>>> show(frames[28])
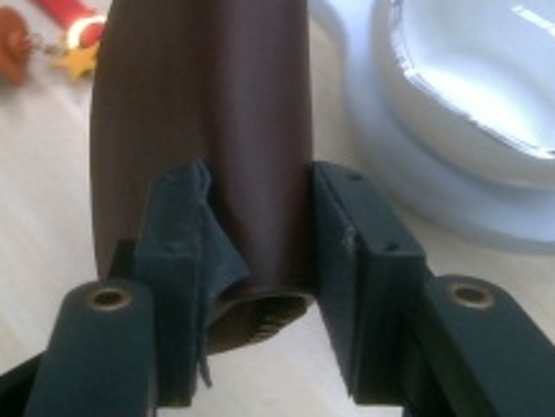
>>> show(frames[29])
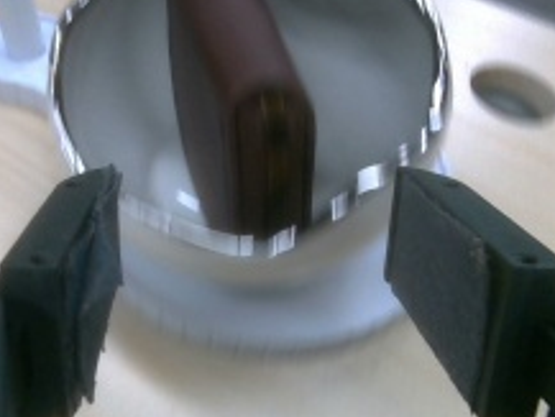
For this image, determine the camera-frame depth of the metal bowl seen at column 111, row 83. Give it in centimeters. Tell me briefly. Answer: 19.2 centimetres or so.
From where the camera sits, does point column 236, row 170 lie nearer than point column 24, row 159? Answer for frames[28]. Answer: yes
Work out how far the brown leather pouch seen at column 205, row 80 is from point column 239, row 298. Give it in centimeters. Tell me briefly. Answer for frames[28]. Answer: ~4.0 centimetres
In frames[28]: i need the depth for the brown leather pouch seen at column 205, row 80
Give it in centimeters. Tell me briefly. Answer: I'd say 10.0 centimetres.
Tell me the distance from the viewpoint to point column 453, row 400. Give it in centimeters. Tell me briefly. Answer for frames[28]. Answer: 6.5 centimetres, roughly.
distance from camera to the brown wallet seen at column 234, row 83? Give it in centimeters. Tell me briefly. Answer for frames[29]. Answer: About 14.8 centimetres from the camera.
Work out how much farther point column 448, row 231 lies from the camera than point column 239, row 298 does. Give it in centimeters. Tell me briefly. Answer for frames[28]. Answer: I'd say 18.1 centimetres.
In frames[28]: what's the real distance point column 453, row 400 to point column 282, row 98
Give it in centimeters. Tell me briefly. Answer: ~5.7 centimetres
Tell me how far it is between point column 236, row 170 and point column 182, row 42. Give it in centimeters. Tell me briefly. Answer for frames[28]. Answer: ~3.5 centimetres
